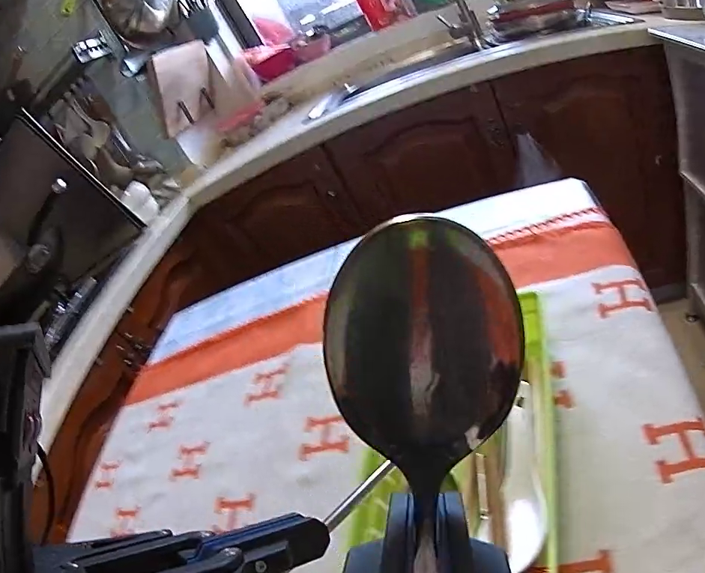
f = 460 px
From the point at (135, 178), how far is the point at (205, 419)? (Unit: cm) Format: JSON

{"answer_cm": 94.3}

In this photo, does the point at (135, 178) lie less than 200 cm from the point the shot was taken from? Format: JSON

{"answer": true}

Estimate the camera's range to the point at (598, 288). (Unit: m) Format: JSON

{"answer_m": 0.345}

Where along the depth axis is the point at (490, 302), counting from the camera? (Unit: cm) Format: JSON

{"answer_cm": 9.5}

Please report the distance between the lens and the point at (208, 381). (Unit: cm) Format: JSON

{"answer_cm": 52.7}

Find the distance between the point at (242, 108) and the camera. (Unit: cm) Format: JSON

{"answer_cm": 133.3}

